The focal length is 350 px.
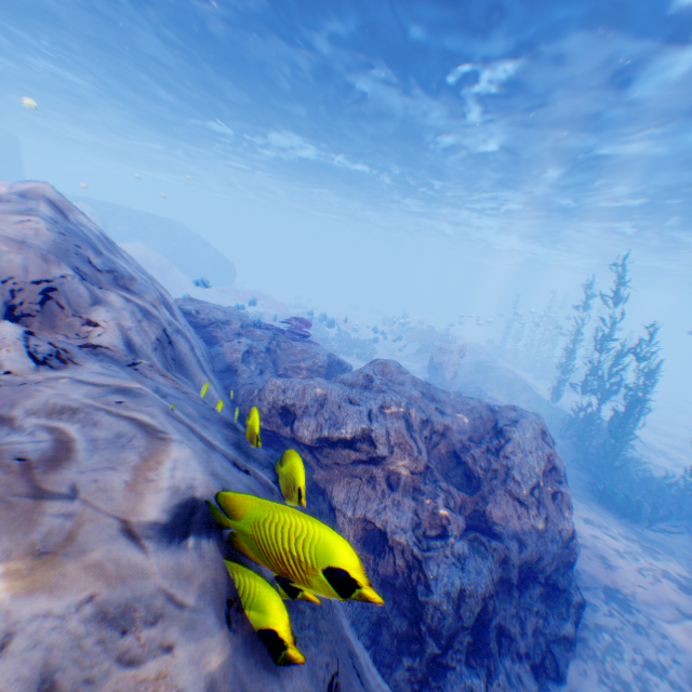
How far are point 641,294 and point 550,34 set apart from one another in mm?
69816

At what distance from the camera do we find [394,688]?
13.4 feet

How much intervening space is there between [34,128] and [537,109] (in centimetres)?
4883

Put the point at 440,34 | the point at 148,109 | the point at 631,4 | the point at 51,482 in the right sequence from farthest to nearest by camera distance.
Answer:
1. the point at 148,109
2. the point at 440,34
3. the point at 631,4
4. the point at 51,482

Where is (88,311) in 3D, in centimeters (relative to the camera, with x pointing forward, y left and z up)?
(380, 283, 37)

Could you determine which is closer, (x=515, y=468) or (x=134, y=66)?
(x=515, y=468)

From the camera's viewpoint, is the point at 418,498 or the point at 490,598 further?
the point at 418,498

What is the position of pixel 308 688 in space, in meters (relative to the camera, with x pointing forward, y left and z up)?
(1.74, 0.19, -1.72)

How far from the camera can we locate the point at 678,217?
20.6 metres

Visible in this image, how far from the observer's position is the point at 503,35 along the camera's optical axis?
972 cm

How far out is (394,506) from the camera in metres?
5.04

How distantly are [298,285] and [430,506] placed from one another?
242ft

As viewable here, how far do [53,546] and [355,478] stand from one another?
458 centimetres

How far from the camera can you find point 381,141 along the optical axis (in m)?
19.2

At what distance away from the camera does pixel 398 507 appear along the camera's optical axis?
198 inches

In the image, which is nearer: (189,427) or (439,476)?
(189,427)

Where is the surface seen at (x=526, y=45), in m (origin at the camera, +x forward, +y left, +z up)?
(9.92, -5.16, 8.60)

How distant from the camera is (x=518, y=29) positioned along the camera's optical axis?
941cm

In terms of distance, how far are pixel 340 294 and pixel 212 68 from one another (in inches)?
2478

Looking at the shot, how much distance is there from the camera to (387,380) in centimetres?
688

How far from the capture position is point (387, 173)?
24719 millimetres

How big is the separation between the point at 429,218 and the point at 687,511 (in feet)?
107

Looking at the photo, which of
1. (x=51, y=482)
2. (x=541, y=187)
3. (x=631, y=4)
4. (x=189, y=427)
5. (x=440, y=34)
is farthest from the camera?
(x=541, y=187)
